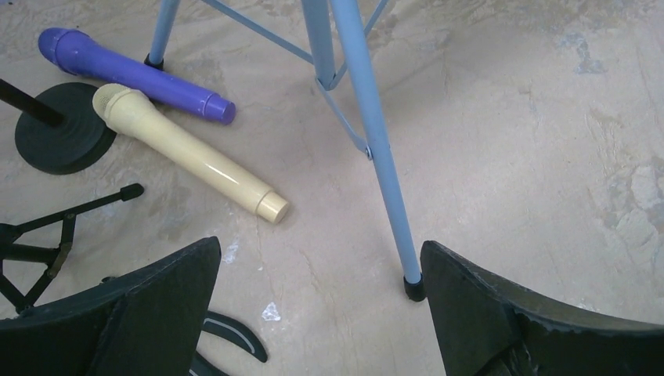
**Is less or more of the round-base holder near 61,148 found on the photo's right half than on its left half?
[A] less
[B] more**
[A]

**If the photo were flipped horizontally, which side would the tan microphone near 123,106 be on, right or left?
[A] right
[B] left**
[A]

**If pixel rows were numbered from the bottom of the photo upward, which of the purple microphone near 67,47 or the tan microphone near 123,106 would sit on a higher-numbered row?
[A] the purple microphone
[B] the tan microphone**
[A]

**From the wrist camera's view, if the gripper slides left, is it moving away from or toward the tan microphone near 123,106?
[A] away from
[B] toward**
[B]

